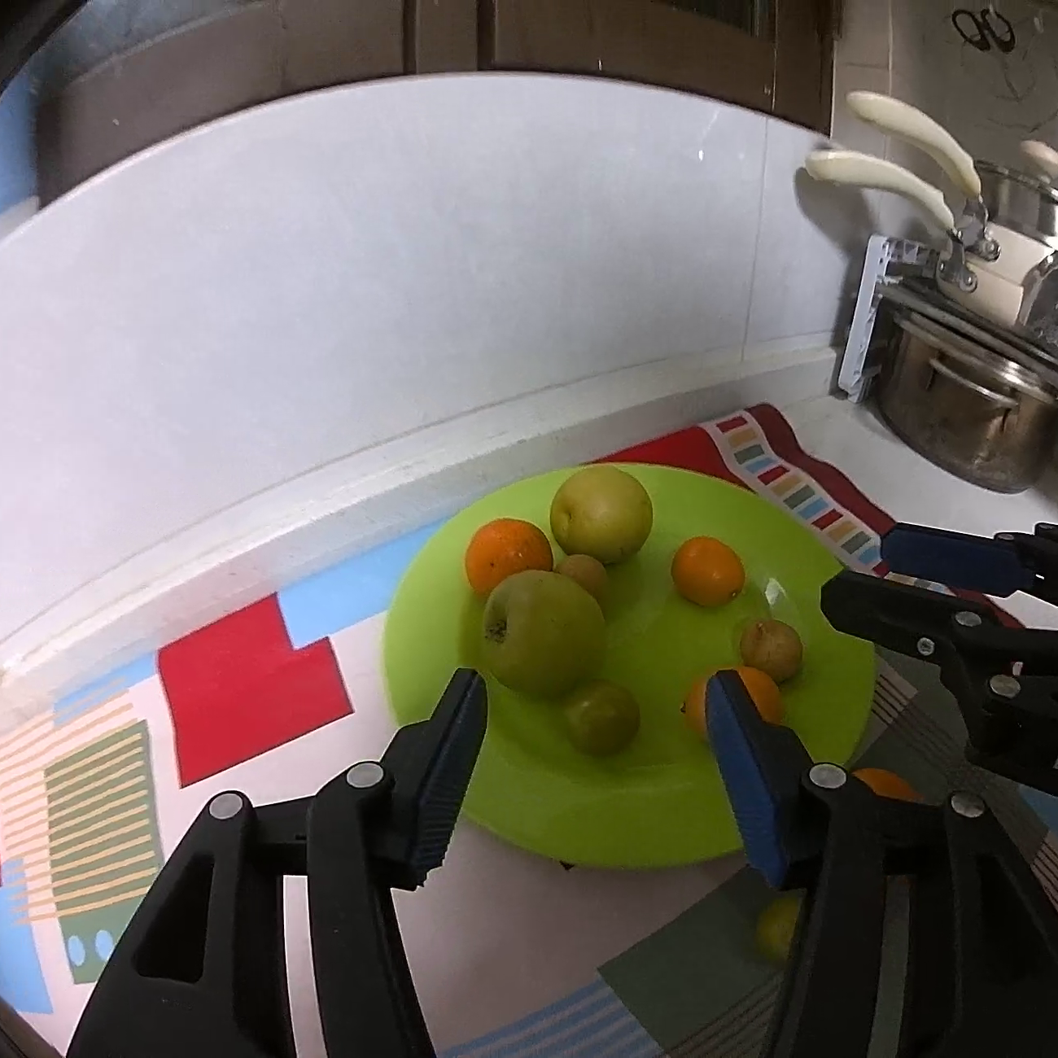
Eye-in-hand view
Operator: need width of the green fruit at (x=544, y=630)
In centimeters, please. Round it.
Robot: Approximately 5 cm.
Operator: Give an estimate of the distance between the green plate at (x=644, y=806) and the green fruit at (x=544, y=630). In centimeters, please. Round it.
Robot: Approximately 7 cm.
Operator: Order the green fruit at (x=544, y=630) and the steel pot at (x=969, y=409) by distance to the camera: which is closest?
Robot: The green fruit.
